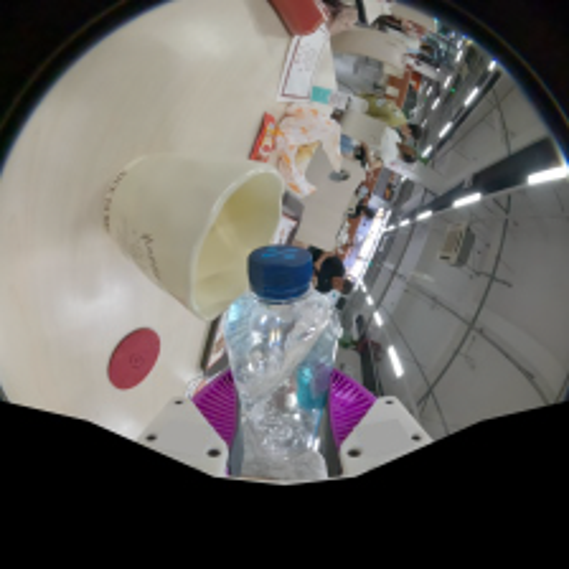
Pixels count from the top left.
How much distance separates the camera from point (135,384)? 8.3 in.
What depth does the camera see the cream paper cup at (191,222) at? 3.1 in.
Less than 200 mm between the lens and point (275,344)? Yep.
